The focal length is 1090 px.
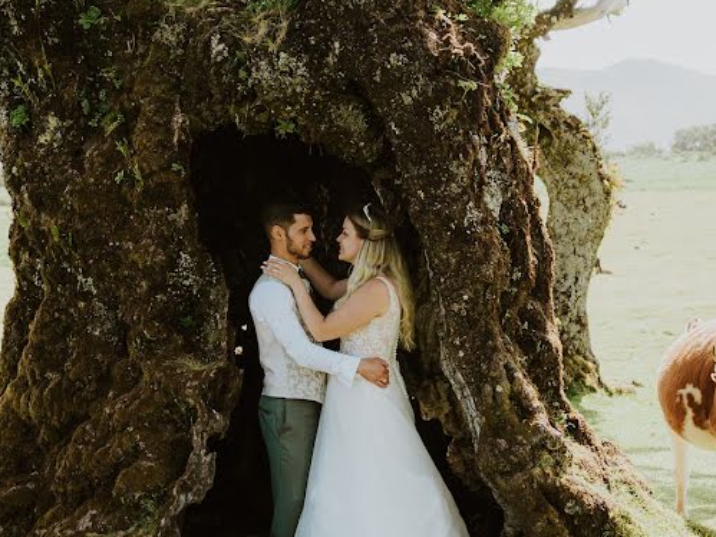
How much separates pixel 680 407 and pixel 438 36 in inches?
173

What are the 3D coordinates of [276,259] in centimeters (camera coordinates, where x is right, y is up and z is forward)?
(-57, 6, 767)

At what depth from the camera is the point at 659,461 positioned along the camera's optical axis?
46.5ft

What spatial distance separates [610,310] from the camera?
28.2 metres

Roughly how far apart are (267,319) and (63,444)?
1.94m

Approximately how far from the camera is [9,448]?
8.49m

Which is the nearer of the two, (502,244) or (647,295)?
(502,244)

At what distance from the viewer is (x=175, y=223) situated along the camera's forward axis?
7844mm

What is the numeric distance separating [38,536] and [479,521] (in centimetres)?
324

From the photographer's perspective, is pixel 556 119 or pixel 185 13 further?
pixel 556 119

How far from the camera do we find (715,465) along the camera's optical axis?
1424 cm

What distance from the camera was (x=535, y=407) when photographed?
757cm

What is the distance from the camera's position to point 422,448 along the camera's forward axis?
782 centimetres

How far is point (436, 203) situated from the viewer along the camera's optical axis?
741 centimetres

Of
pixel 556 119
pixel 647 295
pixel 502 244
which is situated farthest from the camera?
pixel 647 295

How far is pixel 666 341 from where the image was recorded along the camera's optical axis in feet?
77.8

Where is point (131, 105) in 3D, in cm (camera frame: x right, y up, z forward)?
(-160, 115, 786)

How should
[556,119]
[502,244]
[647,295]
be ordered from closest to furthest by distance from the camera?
[502,244], [556,119], [647,295]

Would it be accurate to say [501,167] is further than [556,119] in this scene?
No

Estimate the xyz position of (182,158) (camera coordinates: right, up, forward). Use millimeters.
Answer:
(-1226, 769, 7757)

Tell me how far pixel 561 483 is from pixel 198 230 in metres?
3.22

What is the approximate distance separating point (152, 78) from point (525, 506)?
3.95 metres

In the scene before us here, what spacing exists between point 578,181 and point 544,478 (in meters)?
12.1
